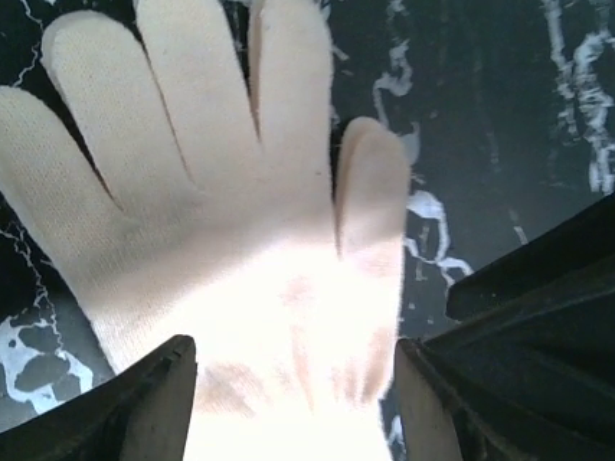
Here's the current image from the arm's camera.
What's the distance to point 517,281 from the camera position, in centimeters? Looks like 18.5 centimeters.
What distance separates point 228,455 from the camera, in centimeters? The depth is 20.4 centimeters.
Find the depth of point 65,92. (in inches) 6.8 inches.
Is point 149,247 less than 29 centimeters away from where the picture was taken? Yes.
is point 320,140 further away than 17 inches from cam No.
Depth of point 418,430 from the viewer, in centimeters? It's about 11.9 centimeters away.
